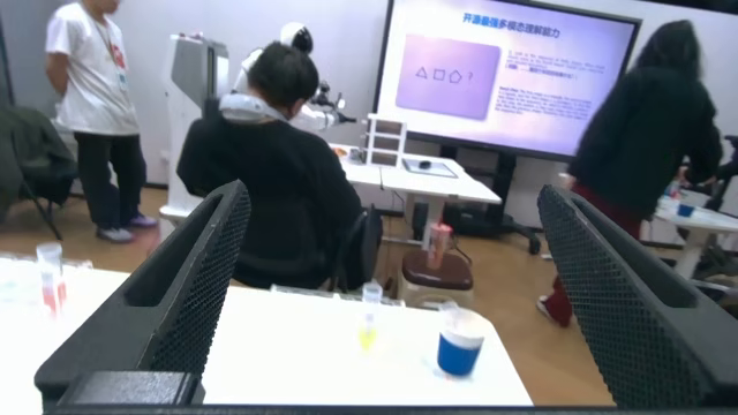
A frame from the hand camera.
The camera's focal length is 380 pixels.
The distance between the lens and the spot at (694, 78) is 60.9 in.
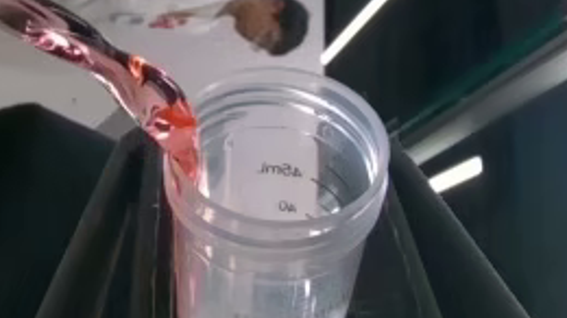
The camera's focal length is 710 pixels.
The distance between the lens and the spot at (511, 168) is 178.5 in.
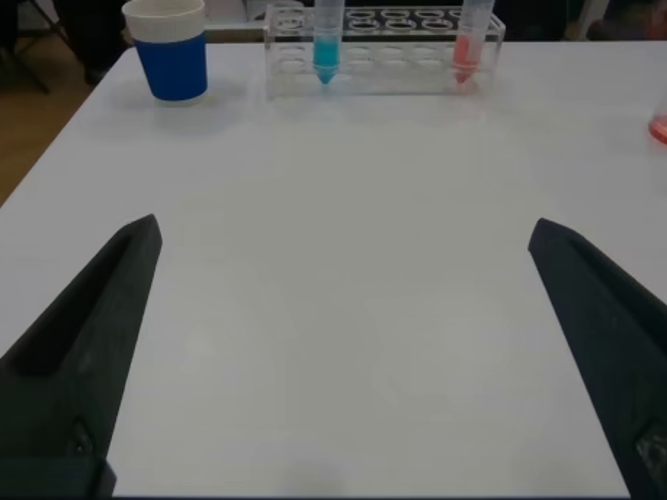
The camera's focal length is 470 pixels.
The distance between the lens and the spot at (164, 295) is 11.4 in.
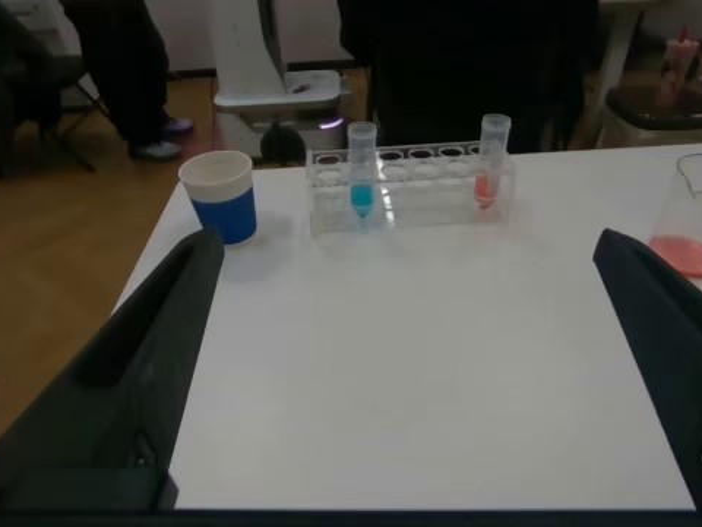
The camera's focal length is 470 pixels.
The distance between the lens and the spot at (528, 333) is 16.7 in.
